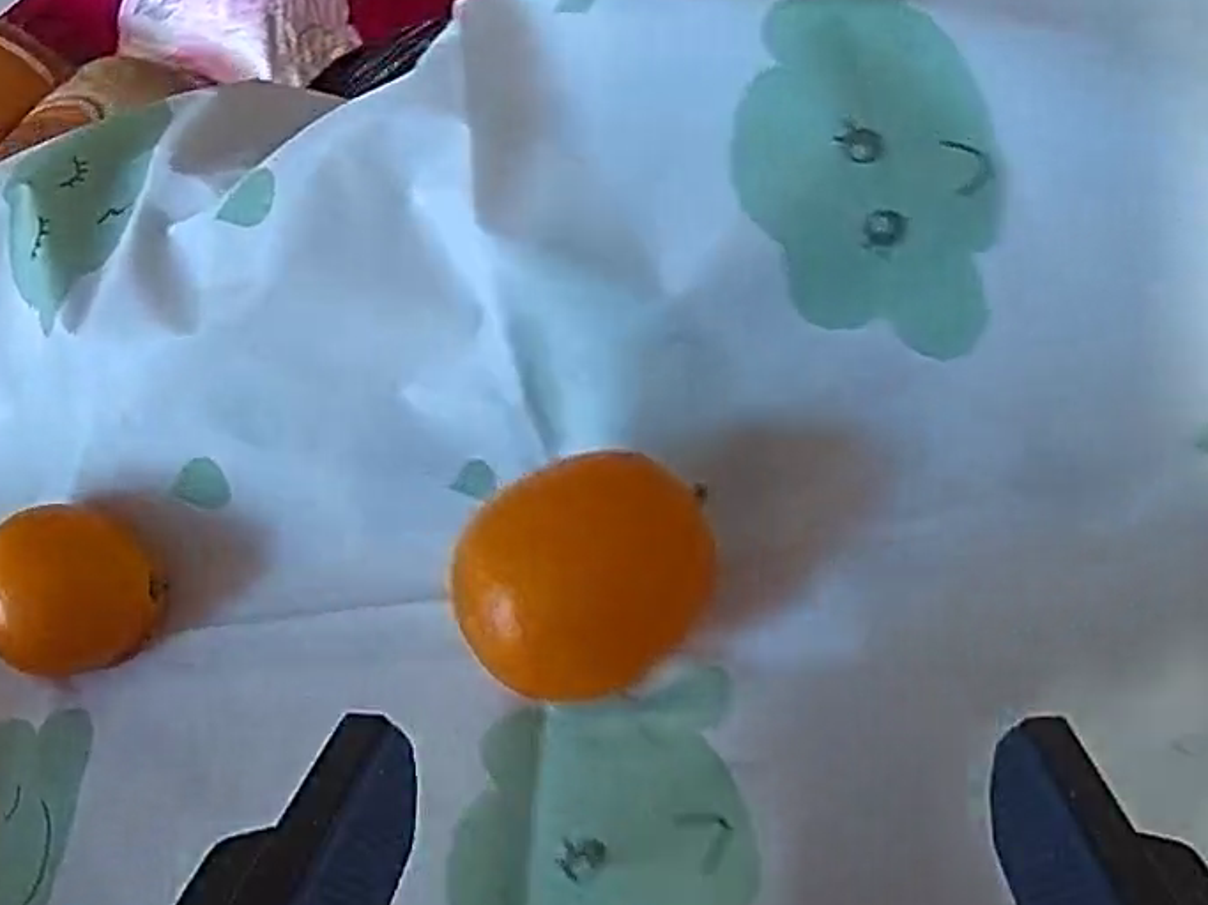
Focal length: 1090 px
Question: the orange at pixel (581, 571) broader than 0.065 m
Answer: Nope

